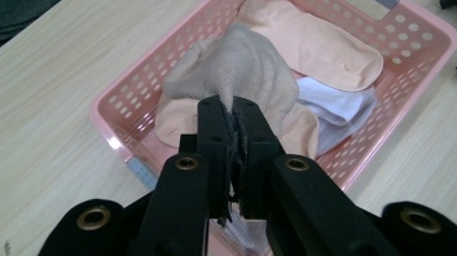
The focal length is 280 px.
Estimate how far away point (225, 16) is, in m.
0.34
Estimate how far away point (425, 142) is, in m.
0.32
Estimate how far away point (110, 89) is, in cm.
26.1
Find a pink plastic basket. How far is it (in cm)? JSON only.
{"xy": [414, 39], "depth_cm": 29.0}
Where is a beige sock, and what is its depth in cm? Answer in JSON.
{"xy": [323, 52], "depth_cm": 34.6}
